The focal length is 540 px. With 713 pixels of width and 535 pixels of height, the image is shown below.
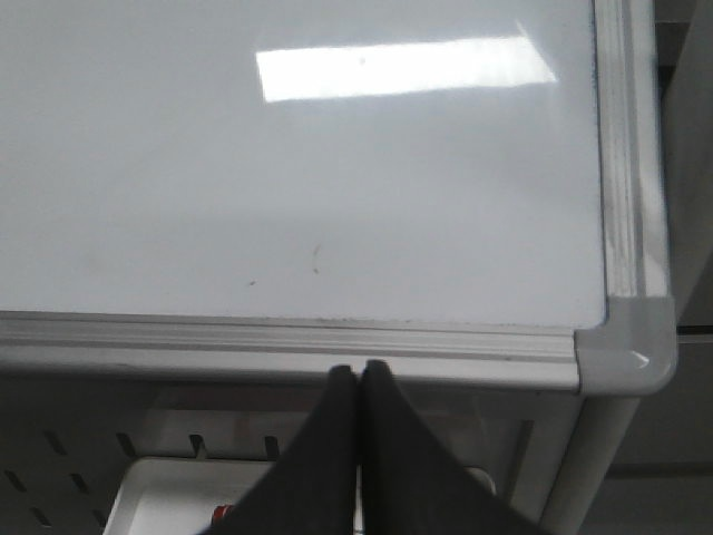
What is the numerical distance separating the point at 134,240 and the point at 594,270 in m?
0.157

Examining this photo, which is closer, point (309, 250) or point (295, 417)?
point (309, 250)

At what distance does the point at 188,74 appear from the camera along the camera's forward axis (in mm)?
200

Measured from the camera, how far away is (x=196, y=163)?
0.195 metres

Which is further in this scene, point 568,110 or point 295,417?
point 295,417

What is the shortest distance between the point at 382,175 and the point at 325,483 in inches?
5.26

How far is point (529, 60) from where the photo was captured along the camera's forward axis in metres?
0.196

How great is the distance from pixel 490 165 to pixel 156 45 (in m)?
0.129

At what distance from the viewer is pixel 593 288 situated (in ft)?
0.590

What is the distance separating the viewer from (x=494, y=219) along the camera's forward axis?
18.7cm

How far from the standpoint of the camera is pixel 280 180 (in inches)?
7.57

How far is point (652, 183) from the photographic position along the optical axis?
181mm

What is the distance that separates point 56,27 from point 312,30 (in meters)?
0.095

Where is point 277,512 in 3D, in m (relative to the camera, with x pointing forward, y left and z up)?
(0.065, 0.010, -0.030)

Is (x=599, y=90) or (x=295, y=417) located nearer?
(x=599, y=90)

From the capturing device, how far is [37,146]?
19.7 centimetres

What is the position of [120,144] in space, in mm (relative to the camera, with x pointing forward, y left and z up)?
(197, 86, 40)

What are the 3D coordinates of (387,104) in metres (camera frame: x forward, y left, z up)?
(0.195, -0.009, 0.054)

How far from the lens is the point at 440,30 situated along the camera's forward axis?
0.198 m

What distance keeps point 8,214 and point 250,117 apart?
9.2 cm

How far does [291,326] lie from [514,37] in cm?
12.9
